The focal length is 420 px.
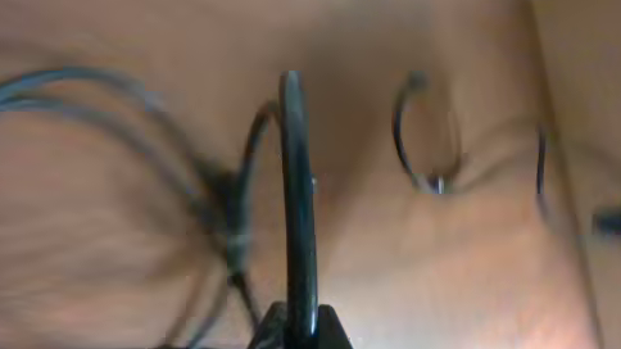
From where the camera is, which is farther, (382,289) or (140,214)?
(382,289)

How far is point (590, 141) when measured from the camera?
0.86 meters

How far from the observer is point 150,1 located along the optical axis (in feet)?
0.87

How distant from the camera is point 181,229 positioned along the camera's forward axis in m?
0.25

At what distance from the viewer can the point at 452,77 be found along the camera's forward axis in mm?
564

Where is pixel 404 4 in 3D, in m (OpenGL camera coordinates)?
(0.114, 0.206, -0.505)

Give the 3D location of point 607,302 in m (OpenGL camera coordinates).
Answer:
(0.619, -0.266, -0.856)

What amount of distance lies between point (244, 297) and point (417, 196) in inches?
9.60

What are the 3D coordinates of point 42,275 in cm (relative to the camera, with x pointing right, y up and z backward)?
(-12.8, -4.8, -19.7)

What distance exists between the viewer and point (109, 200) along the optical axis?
22.4 cm

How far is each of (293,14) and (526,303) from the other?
537 millimetres

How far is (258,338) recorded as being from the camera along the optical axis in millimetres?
75

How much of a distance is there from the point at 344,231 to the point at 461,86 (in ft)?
1.10

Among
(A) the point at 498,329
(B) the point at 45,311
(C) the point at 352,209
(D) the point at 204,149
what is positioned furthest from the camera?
(A) the point at 498,329

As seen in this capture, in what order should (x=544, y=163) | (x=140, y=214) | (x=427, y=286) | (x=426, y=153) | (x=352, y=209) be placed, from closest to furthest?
(x=140, y=214) < (x=352, y=209) < (x=427, y=286) < (x=426, y=153) < (x=544, y=163)

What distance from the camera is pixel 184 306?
24.3 cm

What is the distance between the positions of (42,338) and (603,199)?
0.98 meters

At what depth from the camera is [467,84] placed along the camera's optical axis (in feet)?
1.97

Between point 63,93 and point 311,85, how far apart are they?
19.4 cm

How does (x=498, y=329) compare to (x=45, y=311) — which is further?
(x=498, y=329)

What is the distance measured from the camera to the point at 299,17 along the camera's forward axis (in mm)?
363

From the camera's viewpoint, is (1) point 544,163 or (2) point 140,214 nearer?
(2) point 140,214

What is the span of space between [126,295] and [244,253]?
8.0 centimetres
